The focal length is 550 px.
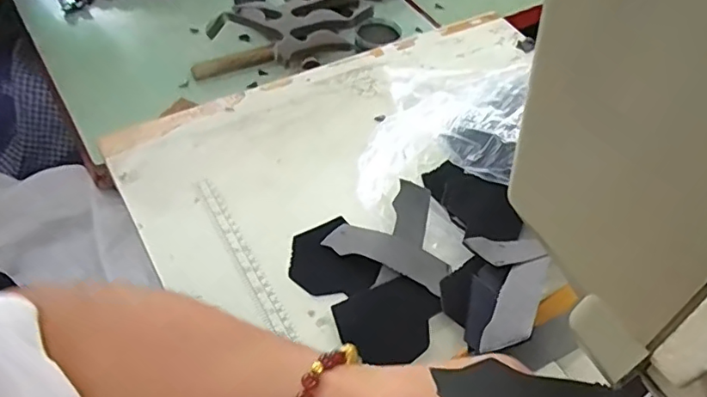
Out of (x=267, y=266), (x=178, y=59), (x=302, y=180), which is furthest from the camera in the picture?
(x=178, y=59)

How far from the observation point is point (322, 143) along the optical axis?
23.95 inches

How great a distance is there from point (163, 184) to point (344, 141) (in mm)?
192

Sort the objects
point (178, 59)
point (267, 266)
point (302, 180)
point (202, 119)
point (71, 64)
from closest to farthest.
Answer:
point (267, 266), point (302, 180), point (202, 119), point (71, 64), point (178, 59)

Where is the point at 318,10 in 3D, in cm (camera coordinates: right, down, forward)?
(-4.8, -26.8, 83.1)

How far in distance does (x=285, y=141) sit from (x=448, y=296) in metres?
0.27

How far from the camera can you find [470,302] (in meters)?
0.46

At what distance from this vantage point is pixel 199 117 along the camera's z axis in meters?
0.65

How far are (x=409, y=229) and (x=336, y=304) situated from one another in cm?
10.4

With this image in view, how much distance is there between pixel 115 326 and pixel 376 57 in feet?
1.67

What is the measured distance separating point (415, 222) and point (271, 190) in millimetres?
155

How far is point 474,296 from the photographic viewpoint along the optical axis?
1.526ft

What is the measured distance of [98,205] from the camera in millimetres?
691

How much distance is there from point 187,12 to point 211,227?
1.742 ft

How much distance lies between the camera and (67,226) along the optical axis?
728mm

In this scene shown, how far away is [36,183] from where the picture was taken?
2.414 feet

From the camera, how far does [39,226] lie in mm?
729

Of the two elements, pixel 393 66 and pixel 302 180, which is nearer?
pixel 302 180

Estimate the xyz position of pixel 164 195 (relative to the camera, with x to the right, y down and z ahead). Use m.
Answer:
(-0.188, 0.000, 0.565)

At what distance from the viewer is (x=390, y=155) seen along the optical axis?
0.57 metres

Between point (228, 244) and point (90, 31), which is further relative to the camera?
point (90, 31)

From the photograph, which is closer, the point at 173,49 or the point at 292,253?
the point at 292,253

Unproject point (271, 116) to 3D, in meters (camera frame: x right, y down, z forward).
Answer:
(-0.092, -0.091, 0.647)
